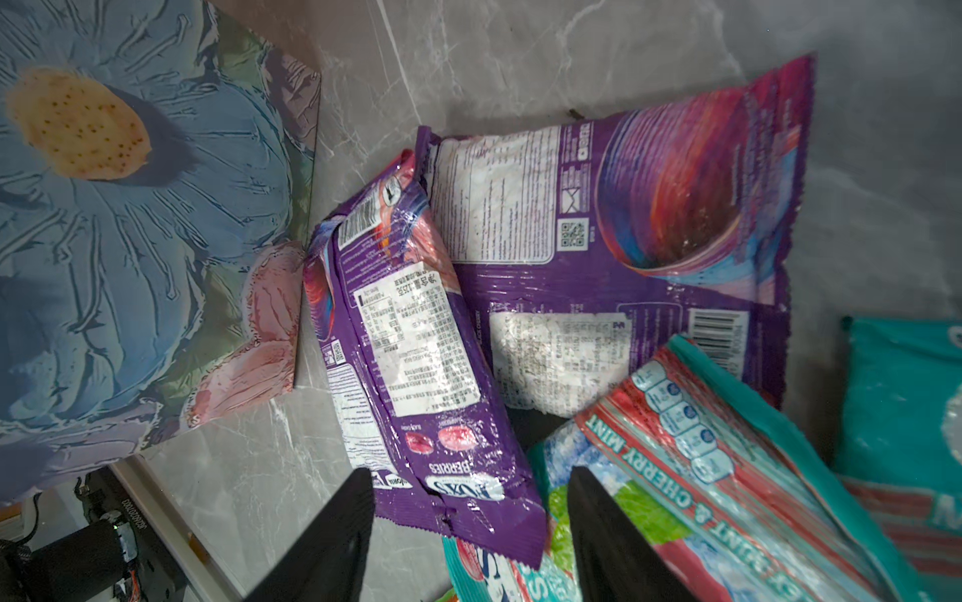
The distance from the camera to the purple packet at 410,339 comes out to 14.8 centimetres.
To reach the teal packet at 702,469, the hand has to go right.
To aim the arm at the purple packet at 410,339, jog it 2.4 centimetres left and 0.3 centimetres up.
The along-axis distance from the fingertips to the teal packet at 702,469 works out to 1.6 centimetres.
